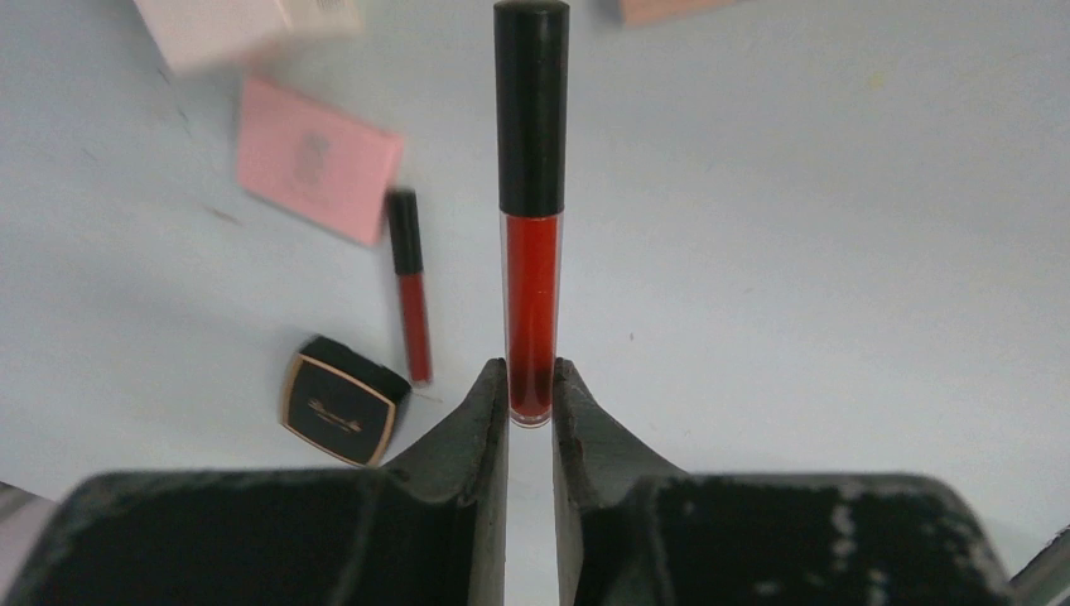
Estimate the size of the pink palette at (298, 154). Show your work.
True size: about 7.3 cm
Opposite edges: (240, 130), (385, 191)
Apparent size = sqrt((385 - 240)^2 + (191 - 130)^2) = 157 px
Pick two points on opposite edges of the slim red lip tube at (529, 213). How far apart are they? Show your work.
True size: about 1.2 cm
Opposite edges: (502, 213), (562, 213)
Apparent size = 562 - 502 = 60 px
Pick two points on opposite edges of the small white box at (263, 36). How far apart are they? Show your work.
True size: about 6.2 cm
Opposite edges: (153, 36), (332, 36)
Apparent size = 332 - 153 = 179 px
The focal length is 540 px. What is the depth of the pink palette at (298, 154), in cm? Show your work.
Depth = focal length * true size / apparent size = 540 * 7.3 / 157 = 25.1 cm
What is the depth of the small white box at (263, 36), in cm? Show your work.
Depth = focal length * true size / apparent size = 540 * 6.2 / 179 = 18.7 cm
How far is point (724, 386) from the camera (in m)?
0.256
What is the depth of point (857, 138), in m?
0.197
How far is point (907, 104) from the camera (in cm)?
18.8
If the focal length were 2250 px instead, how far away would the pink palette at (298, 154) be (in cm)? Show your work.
Depth = focal length * true size / apparent size = 2250 * 7.3 / 157 = 104.6 cm
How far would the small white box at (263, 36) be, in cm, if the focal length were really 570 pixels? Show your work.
Depth = focal length * true size / apparent size = 570 * 6.2 / 179 = 19.7 cm
